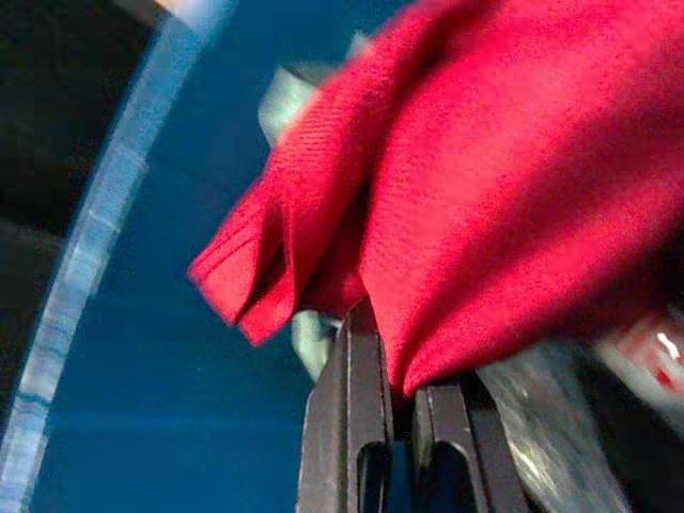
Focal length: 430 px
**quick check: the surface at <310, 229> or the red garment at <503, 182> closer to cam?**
red garment at <503, 182>

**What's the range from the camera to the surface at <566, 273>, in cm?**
6.8

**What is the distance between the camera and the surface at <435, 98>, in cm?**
8.3

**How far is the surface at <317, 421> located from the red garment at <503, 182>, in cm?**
4.7

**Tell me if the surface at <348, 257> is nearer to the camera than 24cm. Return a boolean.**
true

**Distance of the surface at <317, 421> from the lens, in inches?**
2.7

